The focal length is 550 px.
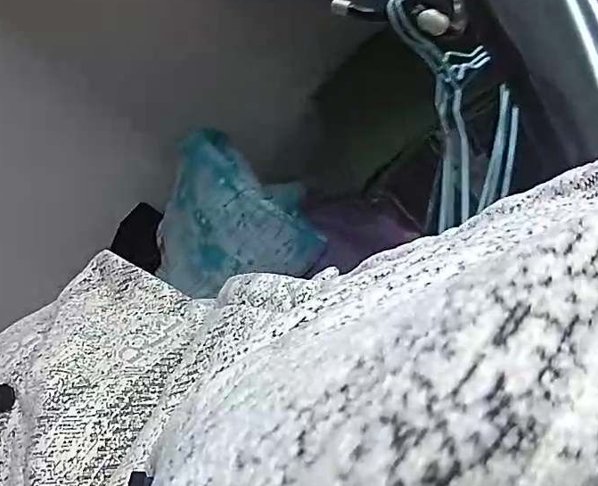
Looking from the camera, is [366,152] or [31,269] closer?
[366,152]

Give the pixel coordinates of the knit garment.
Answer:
(380, 457)

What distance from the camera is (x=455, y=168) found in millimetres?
573

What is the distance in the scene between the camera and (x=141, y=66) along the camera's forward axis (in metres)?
1.243

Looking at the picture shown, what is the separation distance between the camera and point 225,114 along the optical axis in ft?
4.430

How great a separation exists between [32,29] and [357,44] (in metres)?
0.783

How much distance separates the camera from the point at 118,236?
4.574 ft

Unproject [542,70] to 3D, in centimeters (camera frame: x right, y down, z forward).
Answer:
(27.9, -20.4, 56.2)

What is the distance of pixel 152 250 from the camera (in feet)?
4.282

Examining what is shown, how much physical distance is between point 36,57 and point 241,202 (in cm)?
63.1

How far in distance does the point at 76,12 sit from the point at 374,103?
70.3cm

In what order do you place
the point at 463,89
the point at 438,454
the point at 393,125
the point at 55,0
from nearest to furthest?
the point at 438,454, the point at 463,89, the point at 393,125, the point at 55,0

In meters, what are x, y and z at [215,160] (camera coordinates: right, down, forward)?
(-0.166, -0.170, 1.116)

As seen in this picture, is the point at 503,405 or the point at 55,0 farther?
the point at 55,0

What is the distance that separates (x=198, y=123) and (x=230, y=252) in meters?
0.438

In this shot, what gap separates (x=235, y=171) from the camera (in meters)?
1.089

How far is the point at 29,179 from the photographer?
4.199 feet

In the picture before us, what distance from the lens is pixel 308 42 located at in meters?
1.314
